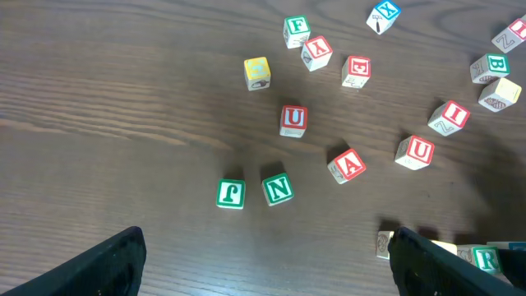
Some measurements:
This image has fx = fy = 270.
### Moving forward 330 millimeters along where it's aimed, does the hand stay short of the red-faced cube at 292,122? Return a boolean.
False

### How close are the fingertips to the green-lettered cube at 231,189, distance-wise? Roughly is fine. Reply in plain English.
roughly 211 millimeters

### how far left or right do the fingers have to go to be in line with the red-faced cube at 292,122
Roughly is fine. Reply in plain English.
Looks like 35 millimeters right.

